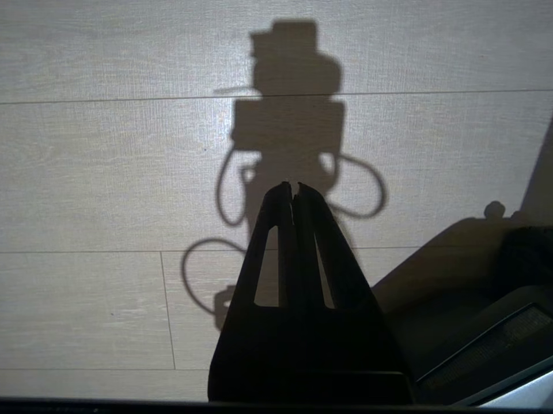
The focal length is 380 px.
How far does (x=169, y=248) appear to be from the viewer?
0.50m

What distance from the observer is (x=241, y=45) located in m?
0.43

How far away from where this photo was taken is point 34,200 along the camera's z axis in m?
0.48

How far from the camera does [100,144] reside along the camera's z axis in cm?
45.5

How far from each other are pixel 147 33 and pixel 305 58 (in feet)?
0.60

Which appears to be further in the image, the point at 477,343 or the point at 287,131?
the point at 287,131

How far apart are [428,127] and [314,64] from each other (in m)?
0.16

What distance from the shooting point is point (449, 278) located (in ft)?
1.70

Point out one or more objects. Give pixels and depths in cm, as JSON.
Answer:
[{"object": "pale plank floor", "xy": [34, 173], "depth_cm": 46.5}]

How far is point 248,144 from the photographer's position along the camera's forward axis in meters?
0.46

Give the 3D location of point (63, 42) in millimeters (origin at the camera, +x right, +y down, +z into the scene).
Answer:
(-245, -189, 421)

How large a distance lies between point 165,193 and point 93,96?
5.61 inches

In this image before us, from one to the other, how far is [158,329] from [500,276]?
472mm

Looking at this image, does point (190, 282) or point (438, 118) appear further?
point (190, 282)

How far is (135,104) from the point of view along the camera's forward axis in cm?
44.3

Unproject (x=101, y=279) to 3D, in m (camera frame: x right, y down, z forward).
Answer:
(-0.245, 0.102, 0.512)

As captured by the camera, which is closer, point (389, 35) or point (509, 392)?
point (509, 392)

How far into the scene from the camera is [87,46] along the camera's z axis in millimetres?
422
